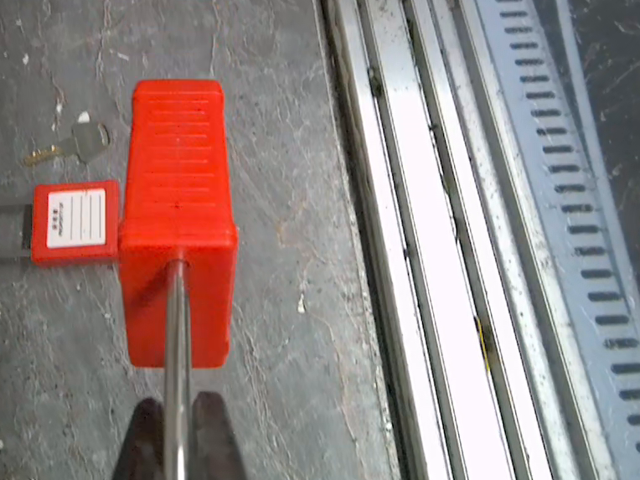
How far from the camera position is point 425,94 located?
1.199 feet

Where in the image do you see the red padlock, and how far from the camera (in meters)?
(175, 199), 0.096 meters

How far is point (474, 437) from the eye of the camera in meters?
0.320

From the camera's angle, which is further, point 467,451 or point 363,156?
point 363,156

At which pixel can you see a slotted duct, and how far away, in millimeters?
[573,208], 358 millimeters

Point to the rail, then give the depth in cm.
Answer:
(414, 162), 34.7 cm

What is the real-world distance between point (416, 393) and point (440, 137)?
134mm

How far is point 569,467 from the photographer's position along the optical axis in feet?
1.067

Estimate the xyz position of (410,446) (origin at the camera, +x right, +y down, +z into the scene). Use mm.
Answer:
(39, 90, 320)

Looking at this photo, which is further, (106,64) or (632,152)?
(632,152)

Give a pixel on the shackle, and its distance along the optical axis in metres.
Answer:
(175, 338), 0.088 metres

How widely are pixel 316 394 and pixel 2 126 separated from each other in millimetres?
221

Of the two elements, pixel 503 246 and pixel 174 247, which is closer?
pixel 174 247

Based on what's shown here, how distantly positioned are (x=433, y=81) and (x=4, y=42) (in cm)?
26.9

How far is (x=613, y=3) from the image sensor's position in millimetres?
398

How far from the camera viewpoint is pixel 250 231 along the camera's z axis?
0.317m

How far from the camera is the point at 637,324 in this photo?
1.147 feet

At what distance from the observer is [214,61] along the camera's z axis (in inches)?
13.19

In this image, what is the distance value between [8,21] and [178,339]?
316 millimetres

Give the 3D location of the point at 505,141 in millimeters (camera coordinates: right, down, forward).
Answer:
(104, -57, 360)

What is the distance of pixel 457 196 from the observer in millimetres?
349
